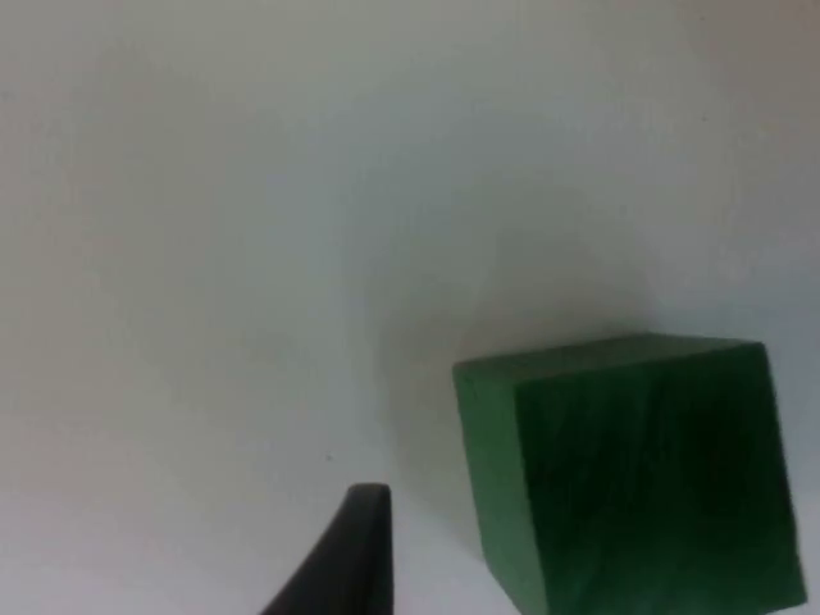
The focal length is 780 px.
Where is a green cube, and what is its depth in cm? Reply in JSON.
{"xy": [634, 475], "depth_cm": 14.0}
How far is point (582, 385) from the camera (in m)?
0.139
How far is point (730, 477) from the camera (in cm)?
14.2
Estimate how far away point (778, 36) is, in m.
0.199
